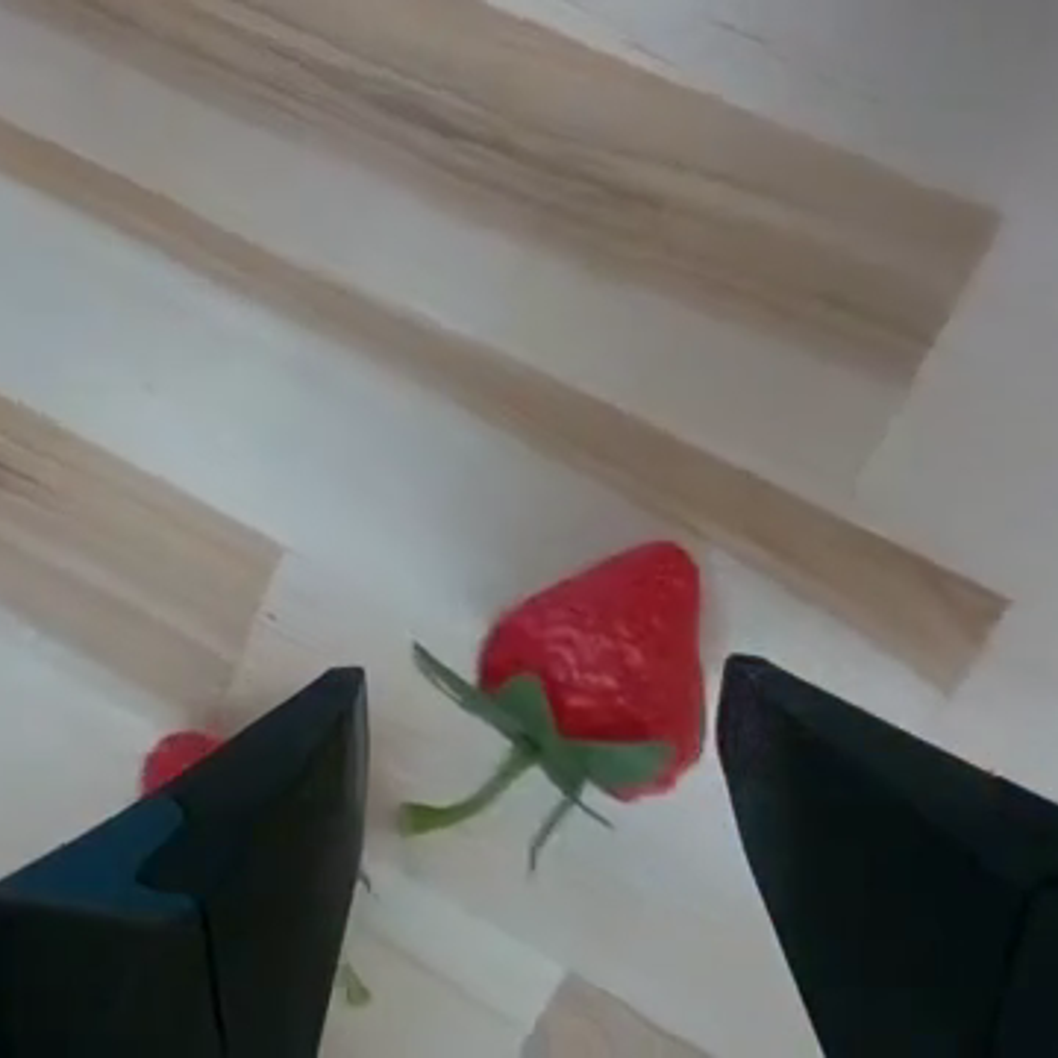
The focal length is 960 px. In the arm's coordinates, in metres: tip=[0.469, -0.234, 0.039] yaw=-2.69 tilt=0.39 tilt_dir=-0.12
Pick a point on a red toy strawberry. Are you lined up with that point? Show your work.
Red toy strawberry: pixel (589, 692)
Going straight down, the gripper lands at: (557, 682)
Offset right in the image ≈ 0.004 m
Offset up in the image ≈ -0.001 m
Image right, in the arm's axes = (cos(yaw), sin(yaw)) = (cos(-2.69), sin(-2.69)) = (-0.900, -0.436)
Image up, in the arm's axes = (-sin(yaw), cos(yaw)) = (0.436, -0.900)
Move = offset right × image right + offset up × image up = 0.004 × (-0.900, -0.436) + (-0.001) × (0.436, -0.900) = (-0.004, -0.001) m
Goal = tip + move = (0.469, -0.234) + (-0.004, -0.001) = (0.465, -0.235) m
Length of the move = √((-0.004)² + (-0.001)²) = 0.004 m
Lined up (within 0.02 m)? 0.004 < 0.02, so yes
